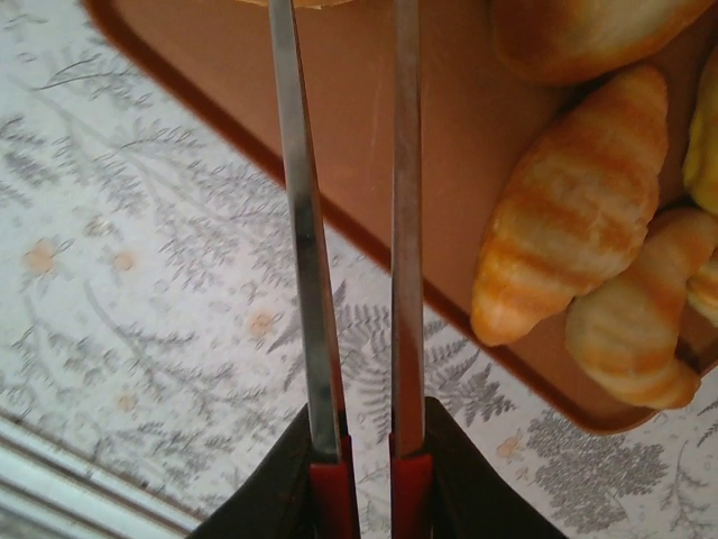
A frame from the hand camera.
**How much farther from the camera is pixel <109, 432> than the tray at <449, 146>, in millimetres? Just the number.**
50

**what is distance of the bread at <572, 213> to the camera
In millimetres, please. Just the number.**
181

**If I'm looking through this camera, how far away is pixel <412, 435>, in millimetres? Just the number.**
72

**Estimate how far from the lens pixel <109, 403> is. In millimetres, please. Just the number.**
253

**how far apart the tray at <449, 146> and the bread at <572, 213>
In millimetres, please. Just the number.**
65

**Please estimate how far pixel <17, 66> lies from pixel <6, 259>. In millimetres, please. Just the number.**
93

